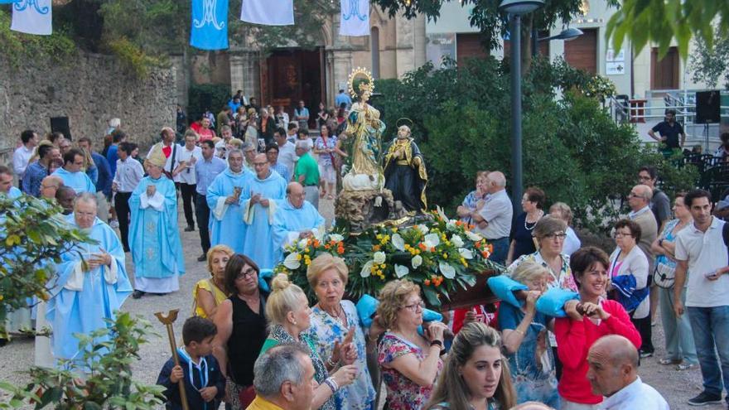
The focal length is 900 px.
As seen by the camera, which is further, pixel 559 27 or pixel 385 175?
pixel 559 27

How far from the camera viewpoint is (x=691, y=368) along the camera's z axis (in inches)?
320

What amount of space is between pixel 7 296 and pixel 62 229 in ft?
1.19

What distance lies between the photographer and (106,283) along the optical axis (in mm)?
7812

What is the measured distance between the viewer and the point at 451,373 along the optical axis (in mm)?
4188

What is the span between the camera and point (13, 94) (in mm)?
19859

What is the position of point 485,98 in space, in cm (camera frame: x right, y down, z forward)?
(188, -165, 1388)

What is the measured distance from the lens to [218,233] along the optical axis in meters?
11.3

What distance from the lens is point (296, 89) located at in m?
37.2

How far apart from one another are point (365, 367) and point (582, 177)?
8.02 meters

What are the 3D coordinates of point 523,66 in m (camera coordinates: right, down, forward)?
(2.66, -2.31, 14.97)

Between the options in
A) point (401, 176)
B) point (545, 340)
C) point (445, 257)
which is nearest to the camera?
point (545, 340)

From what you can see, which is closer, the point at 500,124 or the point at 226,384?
the point at 226,384

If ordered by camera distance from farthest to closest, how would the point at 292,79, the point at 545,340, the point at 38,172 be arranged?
the point at 292,79, the point at 38,172, the point at 545,340

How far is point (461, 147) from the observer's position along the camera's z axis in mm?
13055

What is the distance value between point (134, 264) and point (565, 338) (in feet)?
24.4

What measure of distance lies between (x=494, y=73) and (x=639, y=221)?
5747 millimetres

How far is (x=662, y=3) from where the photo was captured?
284 centimetres

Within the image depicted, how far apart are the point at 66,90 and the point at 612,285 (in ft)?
60.0

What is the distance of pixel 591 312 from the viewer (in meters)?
5.19

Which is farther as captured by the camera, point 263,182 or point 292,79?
point 292,79

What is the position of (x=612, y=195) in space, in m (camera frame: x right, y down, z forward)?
(3.66, -0.15, 13.26)

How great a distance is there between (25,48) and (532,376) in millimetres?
17529
